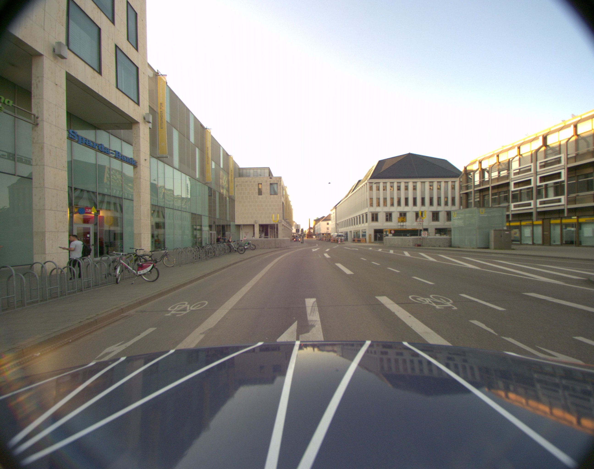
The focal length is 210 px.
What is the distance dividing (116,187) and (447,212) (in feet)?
173

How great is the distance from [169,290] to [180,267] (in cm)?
538

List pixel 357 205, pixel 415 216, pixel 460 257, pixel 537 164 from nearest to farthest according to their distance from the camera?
1. pixel 460 257
2. pixel 537 164
3. pixel 415 216
4. pixel 357 205

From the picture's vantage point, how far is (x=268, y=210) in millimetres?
43581

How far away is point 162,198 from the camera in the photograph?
68.0ft

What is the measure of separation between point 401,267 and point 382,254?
629cm

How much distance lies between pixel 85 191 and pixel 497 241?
107 feet

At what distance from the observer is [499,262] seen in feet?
36.7

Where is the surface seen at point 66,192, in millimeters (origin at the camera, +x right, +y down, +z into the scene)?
(-10413, -1974, 9363)

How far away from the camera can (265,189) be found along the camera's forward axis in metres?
43.6

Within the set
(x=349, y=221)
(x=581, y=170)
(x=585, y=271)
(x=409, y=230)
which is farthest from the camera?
(x=349, y=221)

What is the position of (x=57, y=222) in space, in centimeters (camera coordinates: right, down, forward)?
(-1039, -61, 902)

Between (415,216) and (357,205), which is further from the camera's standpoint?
(357,205)

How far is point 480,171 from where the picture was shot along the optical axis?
30.8 m

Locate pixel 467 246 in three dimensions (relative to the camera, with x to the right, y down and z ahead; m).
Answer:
(17.54, 1.06, 21.66)

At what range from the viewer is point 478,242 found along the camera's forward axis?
20.4m

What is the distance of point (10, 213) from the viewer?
9923mm

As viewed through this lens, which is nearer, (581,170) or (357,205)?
(581,170)

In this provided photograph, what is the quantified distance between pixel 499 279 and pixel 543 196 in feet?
91.5

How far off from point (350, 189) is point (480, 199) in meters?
41.0

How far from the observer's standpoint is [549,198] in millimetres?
21880

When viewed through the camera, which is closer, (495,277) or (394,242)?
(495,277)

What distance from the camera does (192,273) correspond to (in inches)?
372
